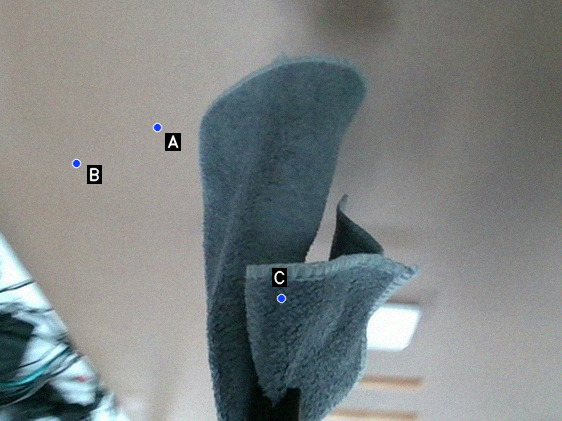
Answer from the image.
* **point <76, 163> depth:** 48 cm
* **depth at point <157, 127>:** 43 cm
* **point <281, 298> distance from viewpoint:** 15 cm
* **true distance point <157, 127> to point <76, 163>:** 10 cm
